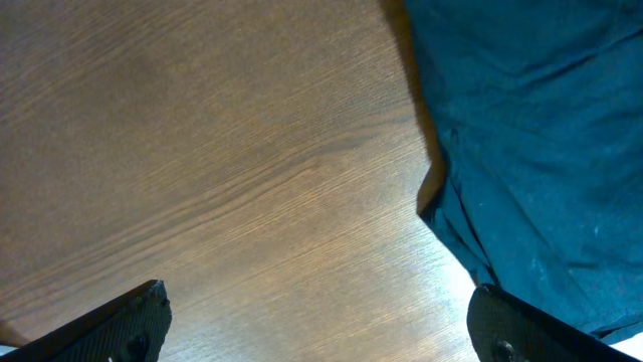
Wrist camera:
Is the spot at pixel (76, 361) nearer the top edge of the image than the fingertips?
no

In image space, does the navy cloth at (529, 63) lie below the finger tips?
no

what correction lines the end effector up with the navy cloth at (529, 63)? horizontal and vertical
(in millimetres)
right 171 millimetres, up 48 millimetres

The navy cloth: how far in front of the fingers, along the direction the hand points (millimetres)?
209 millimetres

